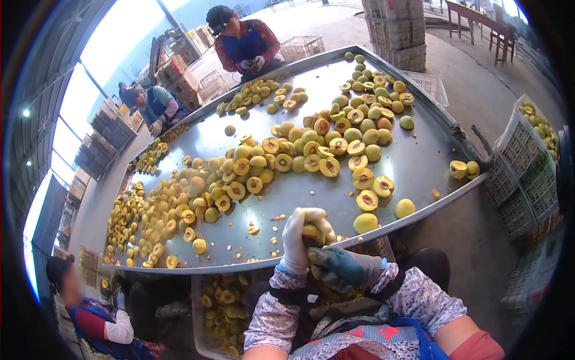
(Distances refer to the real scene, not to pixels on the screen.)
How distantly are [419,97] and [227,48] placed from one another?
45.72 inches

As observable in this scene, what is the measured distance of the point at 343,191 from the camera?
530mm

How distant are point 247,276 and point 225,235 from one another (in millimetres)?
185

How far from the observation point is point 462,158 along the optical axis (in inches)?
15.57

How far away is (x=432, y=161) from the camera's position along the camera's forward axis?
44.7 centimetres

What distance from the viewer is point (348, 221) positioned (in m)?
0.47

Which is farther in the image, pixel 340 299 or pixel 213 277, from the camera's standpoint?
pixel 213 277

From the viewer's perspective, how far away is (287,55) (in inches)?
68.88

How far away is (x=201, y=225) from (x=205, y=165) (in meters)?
0.25

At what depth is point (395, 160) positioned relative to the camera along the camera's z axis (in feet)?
1.65

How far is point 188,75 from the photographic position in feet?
5.79

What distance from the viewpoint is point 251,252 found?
51.0 centimetres

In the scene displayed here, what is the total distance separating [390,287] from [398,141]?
0.46m

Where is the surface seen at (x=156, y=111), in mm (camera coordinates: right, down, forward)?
(-1134, -517, 1196)

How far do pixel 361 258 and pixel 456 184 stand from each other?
388 millimetres

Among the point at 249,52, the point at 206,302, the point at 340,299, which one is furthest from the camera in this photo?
the point at 249,52

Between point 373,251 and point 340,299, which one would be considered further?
point 373,251

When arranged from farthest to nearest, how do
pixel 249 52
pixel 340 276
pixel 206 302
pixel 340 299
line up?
pixel 249 52 → pixel 206 302 → pixel 340 299 → pixel 340 276

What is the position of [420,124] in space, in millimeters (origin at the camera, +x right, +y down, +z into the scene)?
(473, -176, 531)

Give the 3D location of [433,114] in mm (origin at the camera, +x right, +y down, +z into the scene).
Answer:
(539, -219, 512)

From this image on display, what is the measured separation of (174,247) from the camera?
0.62 metres

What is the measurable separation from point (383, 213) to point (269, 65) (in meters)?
1.13
